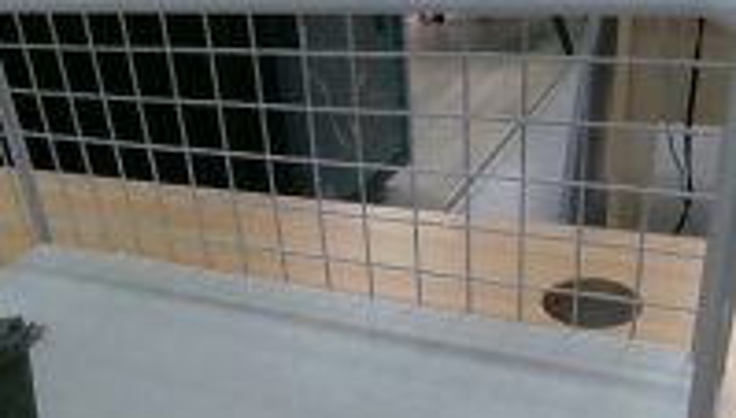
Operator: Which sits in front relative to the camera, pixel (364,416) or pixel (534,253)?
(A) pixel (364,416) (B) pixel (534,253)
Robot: A
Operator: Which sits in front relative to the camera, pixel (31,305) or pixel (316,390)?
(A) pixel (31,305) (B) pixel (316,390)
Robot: B
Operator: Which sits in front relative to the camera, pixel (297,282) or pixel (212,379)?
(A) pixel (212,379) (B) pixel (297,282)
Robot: A
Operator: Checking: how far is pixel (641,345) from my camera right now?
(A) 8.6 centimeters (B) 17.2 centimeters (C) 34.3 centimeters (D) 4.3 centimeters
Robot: C
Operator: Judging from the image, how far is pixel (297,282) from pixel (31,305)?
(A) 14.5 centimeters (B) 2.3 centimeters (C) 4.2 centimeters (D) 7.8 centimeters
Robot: A
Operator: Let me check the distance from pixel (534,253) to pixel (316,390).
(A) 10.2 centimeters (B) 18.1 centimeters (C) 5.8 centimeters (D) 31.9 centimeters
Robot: B
